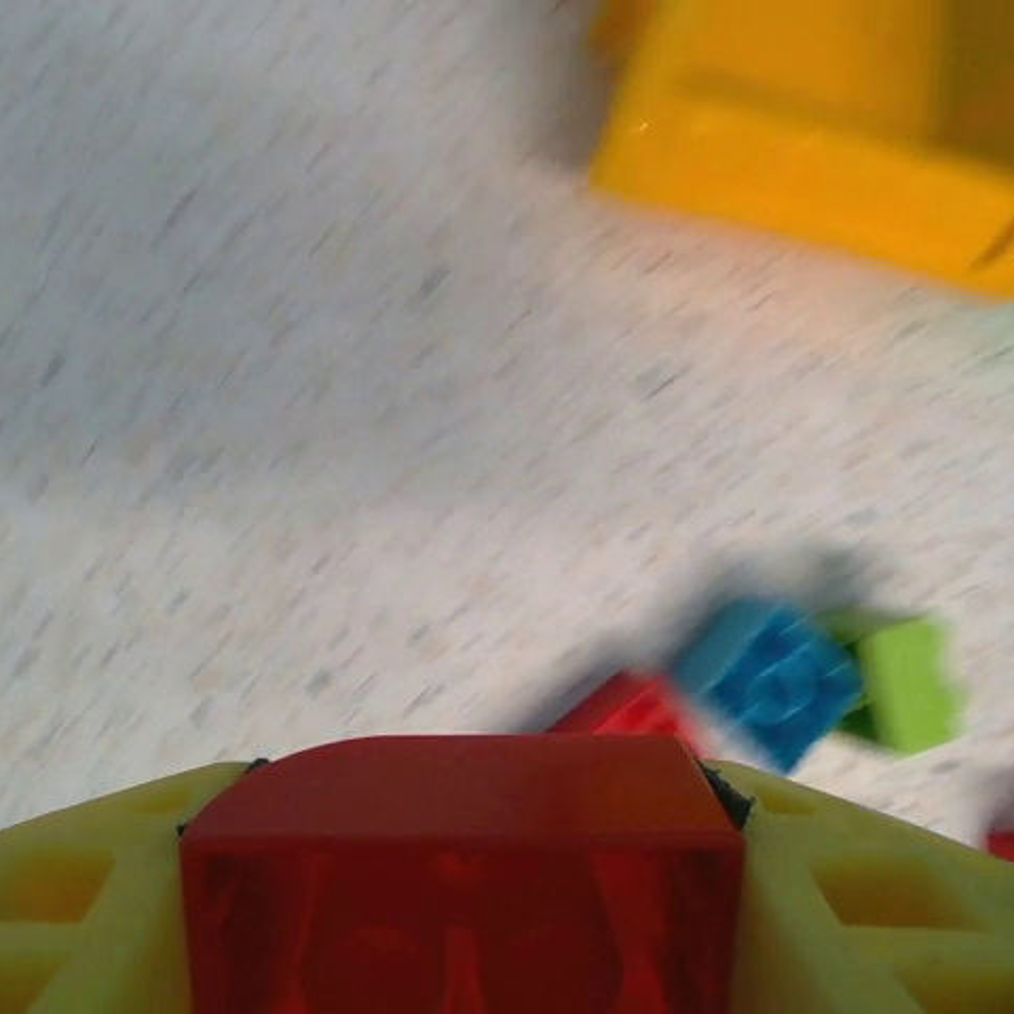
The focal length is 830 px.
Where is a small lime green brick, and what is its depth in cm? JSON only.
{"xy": [911, 706], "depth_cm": 19.5}
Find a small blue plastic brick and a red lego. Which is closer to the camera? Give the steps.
Small blue plastic brick: at (761, 666), depth ~ 19.8 cm
Red lego: at (396, 875), depth ~ 7.4 cm
Comparison: 7.4 < 19.8
Closer to the camera: red lego
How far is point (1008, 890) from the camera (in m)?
0.062
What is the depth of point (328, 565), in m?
0.201
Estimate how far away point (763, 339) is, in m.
0.226
